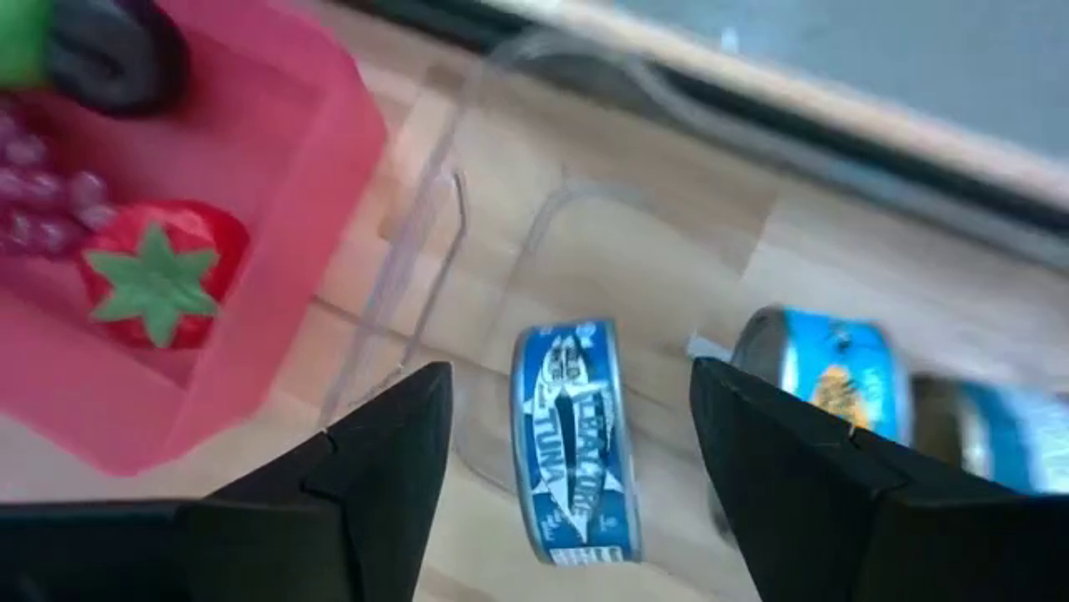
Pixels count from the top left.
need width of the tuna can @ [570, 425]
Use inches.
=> That'd be about 1.4 in.
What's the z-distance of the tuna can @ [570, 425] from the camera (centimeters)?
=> 16.3 cm from the camera.
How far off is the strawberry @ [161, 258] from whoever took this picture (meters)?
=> I'd say 0.210 m.
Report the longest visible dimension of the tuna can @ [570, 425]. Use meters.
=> That's around 0.076 m.
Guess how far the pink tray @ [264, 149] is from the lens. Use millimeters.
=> It's roughly 264 mm from the lens.
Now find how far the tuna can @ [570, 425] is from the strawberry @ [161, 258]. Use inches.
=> Straight line: 6.7 in.
